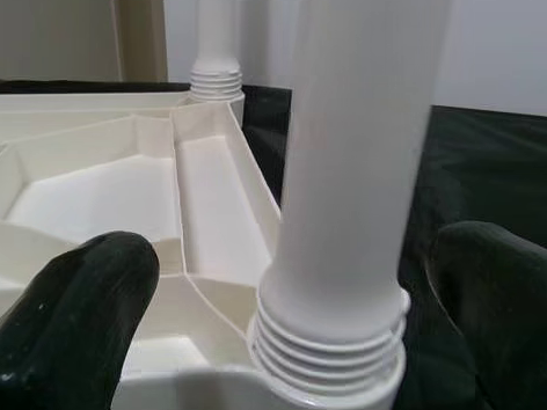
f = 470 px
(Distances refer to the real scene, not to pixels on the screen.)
| direct distance pixel [101, 375]–pixel [358, 178] | 2.9 inches. |
| pixel [101, 375] depth value | 2.8 inches. |
| pixel [373, 382] to pixel [49, 335] dist | 4.1 inches. |
| pixel [49, 335] observed depth | 2.4 inches. |
| measured depth of pixel [377, 46] | 4.2 inches. |
